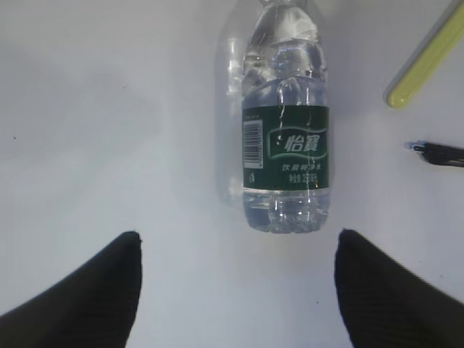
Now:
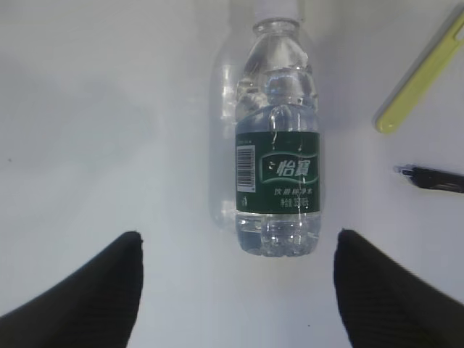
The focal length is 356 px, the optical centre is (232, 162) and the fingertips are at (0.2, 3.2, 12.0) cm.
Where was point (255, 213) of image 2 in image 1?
[263, 190]
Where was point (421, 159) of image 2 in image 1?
[432, 135]
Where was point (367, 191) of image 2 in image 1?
[377, 167]
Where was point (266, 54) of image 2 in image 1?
[273, 25]
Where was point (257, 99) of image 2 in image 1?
[264, 73]
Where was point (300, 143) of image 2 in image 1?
[309, 117]
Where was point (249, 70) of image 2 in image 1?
[255, 43]
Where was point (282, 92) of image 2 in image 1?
[290, 64]
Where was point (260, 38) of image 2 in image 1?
[267, 8]
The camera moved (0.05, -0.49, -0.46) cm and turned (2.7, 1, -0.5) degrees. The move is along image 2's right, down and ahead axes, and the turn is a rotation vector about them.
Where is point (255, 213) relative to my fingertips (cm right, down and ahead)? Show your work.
Same point in image 1: (263, 190)
Lens distortion: small
Without the rotation = (263, 190) rotated by (-2.7, -1, 0.5) degrees = (257, 207)
Parallax in y = 207 - 213 = -6 px, too small to triangulate
Depth ≈ 23.5 cm
Right of the camera = (x - centre x) × depth / focal length = (255 - 232) × 23.5 / 356 = 1.5 cm
Down from the camera = (y - centre y) × depth / focal length = (213 - 162) × 23.5 / 356 = 3.4 cm
From the fingertips = (right, down, depth) - fingertips = (1.5, 3.4, 23.5) - (0.2, 3.2, 12.0) = (1.3, 0.2, 11.5) cm
If I closed now, would that point be between the fingertips? no
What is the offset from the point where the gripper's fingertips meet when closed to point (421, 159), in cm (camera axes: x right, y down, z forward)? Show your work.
Same point in image 1: (432, 135)
Lens distortion: small
Without the rotation = (432, 135) rotated by (-2.7, -1, 0.5) degrees = (424, 154)
Parallax in y = 154 - 159 = -5 px, too small to triangulate
Depth ≈ 29.5 cm
Right of the camera ≈ 15.5 cm
Down from the camera ≈ -0.3 cm
From the fingertips = (right, down, depth) - fingertips = (15.5, -0.3, 29.5) - (0.2, 3.2, 12.0) = (15.3, -3.5, 17.5) cm
If I closed now, would that point be between the fingertips? no
